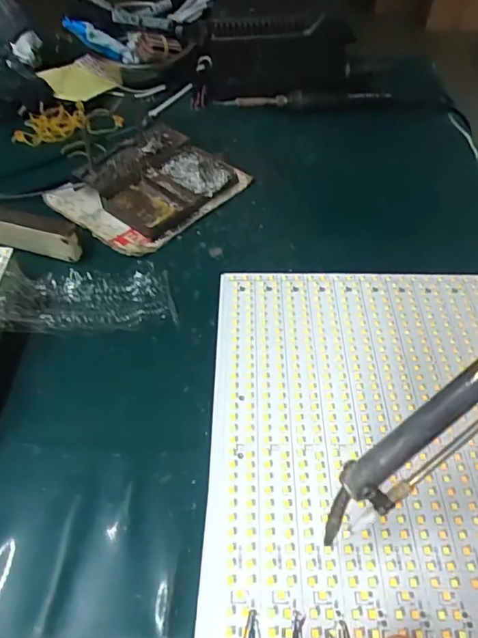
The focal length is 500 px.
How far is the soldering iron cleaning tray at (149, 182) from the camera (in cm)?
45.2
